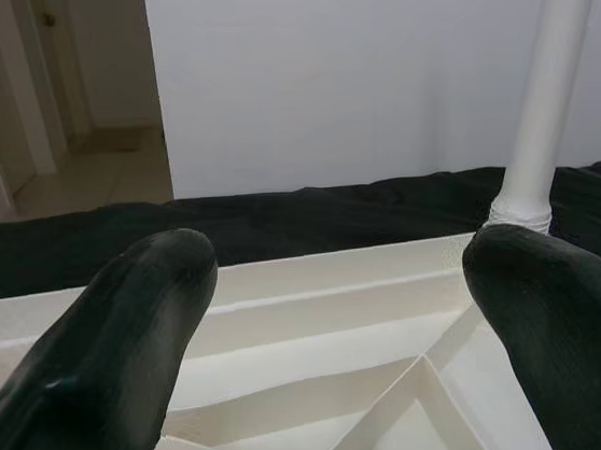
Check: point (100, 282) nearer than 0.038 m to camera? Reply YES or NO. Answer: NO
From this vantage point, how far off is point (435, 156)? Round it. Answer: 0.60 m
